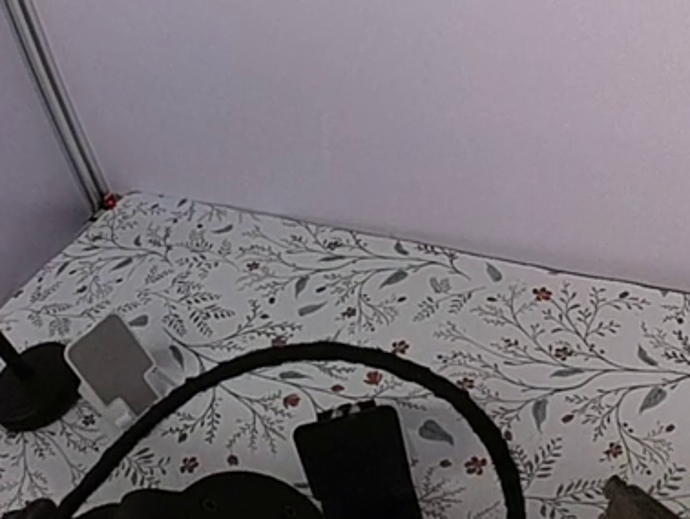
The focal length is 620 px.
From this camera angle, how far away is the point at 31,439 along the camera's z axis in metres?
0.543

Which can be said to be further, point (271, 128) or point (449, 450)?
point (271, 128)

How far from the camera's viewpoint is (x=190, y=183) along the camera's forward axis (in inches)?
31.72

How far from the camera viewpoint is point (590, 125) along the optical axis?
497 mm

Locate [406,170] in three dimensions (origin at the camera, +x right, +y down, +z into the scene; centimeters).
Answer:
(6.2, -9.0, 62.6)

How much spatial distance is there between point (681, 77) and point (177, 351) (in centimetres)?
52.5

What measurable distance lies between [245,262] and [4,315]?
32.5cm

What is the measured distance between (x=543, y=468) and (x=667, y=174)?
10.57 inches

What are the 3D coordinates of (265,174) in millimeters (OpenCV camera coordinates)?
(-93, -100, 724)

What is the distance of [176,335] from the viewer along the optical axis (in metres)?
0.627

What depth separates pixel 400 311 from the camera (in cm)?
59.6

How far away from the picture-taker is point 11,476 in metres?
0.509

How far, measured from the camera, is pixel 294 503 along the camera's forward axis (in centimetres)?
19.7

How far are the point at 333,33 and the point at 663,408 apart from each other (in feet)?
1.446

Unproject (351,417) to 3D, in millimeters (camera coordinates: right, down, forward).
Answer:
(4, 100, 387)

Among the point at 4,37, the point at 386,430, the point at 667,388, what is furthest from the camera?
the point at 4,37

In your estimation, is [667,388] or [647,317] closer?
[667,388]

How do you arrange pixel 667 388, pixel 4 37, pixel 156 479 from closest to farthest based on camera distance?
pixel 667 388
pixel 156 479
pixel 4 37

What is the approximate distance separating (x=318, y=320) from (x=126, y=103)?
1.307 ft

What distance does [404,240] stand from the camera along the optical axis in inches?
26.69

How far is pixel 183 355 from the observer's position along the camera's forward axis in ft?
1.978

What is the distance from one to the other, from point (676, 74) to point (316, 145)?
37.3 centimetres

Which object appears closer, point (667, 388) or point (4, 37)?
point (667, 388)
